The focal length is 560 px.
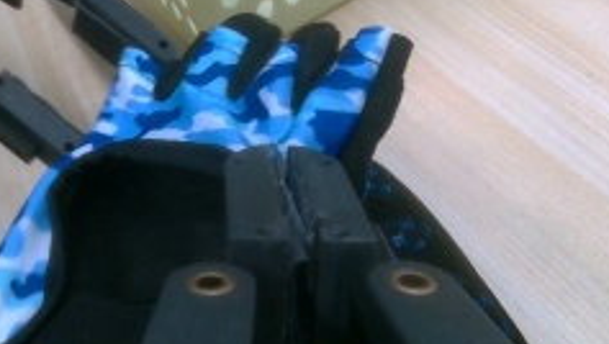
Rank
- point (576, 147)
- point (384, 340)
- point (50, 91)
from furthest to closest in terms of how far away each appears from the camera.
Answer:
point (50, 91) → point (576, 147) → point (384, 340)

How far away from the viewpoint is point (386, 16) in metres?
0.265

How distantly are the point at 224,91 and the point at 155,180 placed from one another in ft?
0.137

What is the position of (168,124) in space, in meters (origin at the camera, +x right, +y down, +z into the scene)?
(-0.034, -0.012, 0.136)

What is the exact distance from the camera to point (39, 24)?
291mm

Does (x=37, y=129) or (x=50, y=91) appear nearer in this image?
(x=37, y=129)

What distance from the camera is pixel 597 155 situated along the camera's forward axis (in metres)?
0.212

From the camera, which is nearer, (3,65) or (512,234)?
(512,234)

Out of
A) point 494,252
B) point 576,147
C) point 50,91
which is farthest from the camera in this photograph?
point 50,91

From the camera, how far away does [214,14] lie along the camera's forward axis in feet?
0.741

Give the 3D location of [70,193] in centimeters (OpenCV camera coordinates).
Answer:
(-4.6, 0.4, 10.5)

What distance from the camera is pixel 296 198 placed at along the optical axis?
9.3cm

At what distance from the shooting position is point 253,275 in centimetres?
7.6

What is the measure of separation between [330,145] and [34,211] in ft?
0.211

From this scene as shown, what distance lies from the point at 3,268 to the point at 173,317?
5.2 cm

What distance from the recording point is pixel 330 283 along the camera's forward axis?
7.8 cm

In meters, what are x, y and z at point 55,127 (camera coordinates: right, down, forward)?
(-0.070, -0.013, 0.149)

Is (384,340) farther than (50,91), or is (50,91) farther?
(50,91)

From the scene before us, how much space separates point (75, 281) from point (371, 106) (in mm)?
72

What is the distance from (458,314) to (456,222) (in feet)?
0.453

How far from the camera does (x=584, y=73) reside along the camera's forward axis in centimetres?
23.5

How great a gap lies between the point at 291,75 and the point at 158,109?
0.116 ft

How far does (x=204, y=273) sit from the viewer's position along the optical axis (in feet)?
0.231
